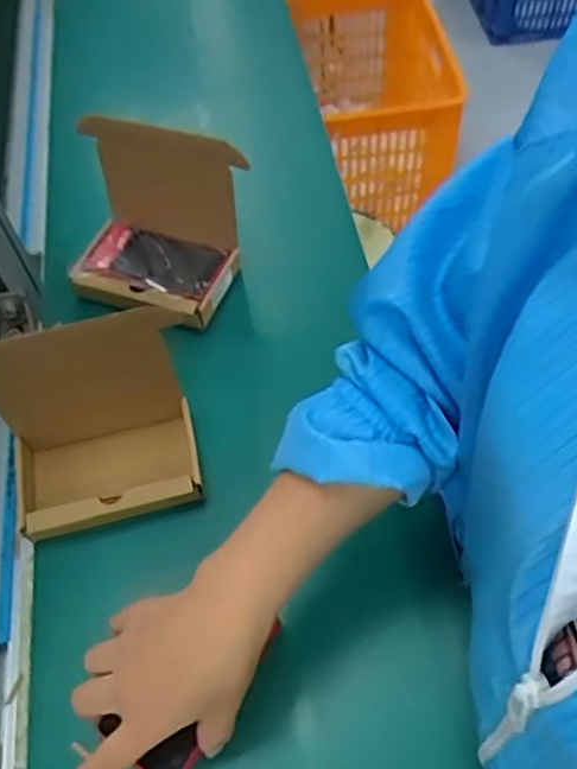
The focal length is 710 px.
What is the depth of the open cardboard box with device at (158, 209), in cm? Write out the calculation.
Endpoints: (186, 131), (187, 327)
True span ≈ 16.9 cm
Apparent span = √((187 - 186)² + (327 - 131)²) = 196 px
Distance from the camera = focal length · true span / apparent span = 710 · 16.9 / 196 = 61.2 cm
